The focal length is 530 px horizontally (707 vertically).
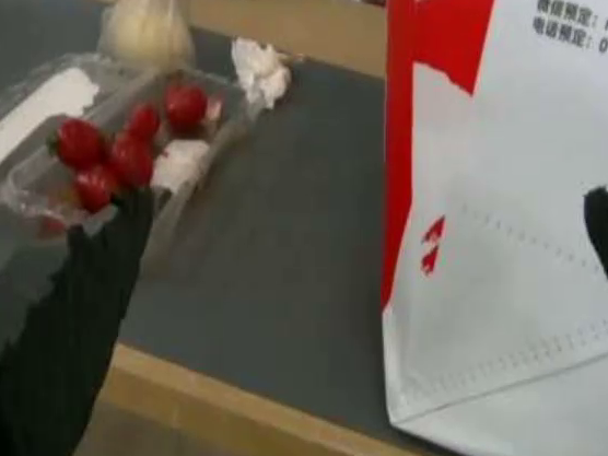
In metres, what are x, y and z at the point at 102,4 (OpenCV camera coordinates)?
(-0.244, -0.202, 0.652)

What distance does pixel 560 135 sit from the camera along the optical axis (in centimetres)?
20.0

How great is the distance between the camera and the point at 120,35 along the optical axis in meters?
0.492

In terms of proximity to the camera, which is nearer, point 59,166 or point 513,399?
point 513,399

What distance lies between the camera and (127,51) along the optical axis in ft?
1.622

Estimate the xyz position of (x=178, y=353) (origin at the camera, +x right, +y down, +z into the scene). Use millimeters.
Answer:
(-68, 51, 295)

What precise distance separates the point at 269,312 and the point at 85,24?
40.5cm

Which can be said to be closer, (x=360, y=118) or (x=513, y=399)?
(x=513, y=399)

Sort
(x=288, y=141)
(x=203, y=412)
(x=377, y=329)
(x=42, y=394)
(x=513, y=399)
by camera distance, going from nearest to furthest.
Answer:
1. (x=42, y=394)
2. (x=513, y=399)
3. (x=203, y=412)
4. (x=377, y=329)
5. (x=288, y=141)

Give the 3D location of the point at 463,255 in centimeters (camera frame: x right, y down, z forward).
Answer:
(6.9, 0.9, 23.1)

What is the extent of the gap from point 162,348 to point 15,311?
0.730 feet

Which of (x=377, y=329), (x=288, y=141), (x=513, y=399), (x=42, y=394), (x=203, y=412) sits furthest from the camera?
(x=288, y=141)

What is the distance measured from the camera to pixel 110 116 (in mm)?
401

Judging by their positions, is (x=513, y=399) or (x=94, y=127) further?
(x=94, y=127)

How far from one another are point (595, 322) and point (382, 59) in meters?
0.484

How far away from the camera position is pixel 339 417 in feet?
0.912

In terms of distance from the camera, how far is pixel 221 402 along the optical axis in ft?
0.907

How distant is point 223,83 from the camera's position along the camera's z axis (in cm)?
46.7

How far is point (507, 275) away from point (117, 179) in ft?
0.813

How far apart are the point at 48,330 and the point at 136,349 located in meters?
0.219

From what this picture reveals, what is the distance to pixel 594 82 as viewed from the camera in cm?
19.1

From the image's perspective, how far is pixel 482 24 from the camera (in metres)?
0.204

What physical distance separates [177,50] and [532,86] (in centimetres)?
38.2
